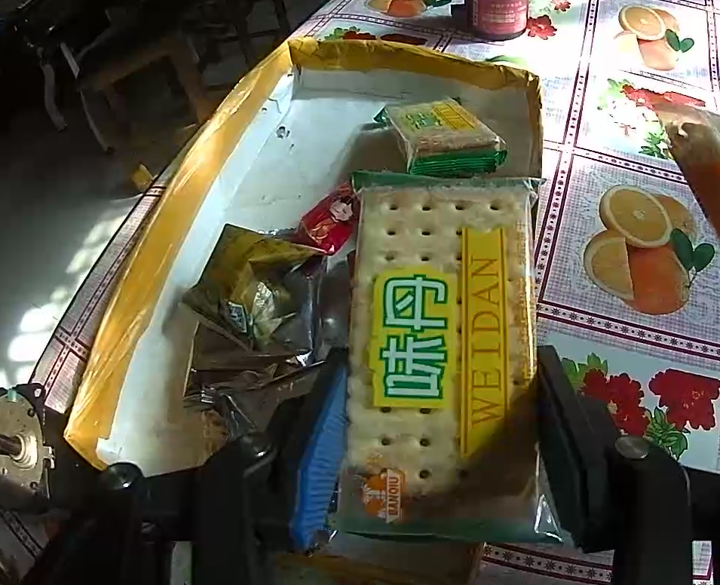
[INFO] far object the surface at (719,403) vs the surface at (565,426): the surface at (719,403)
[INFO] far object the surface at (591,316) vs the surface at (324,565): the surface at (591,316)
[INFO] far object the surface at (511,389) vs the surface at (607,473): the surface at (511,389)
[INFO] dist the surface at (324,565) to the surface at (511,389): 10 cm
